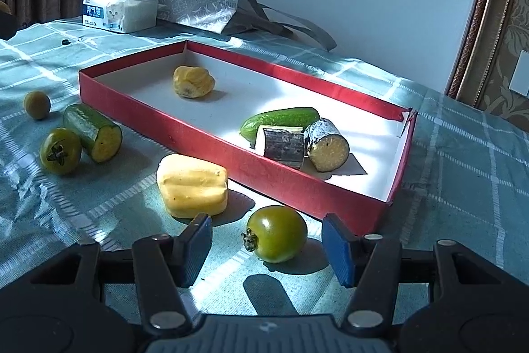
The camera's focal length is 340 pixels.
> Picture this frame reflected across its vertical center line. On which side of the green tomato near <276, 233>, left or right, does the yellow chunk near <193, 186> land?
right
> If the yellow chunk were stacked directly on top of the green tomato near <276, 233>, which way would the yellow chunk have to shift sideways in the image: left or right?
right
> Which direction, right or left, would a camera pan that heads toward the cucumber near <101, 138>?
left
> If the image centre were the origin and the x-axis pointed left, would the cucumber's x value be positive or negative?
positive
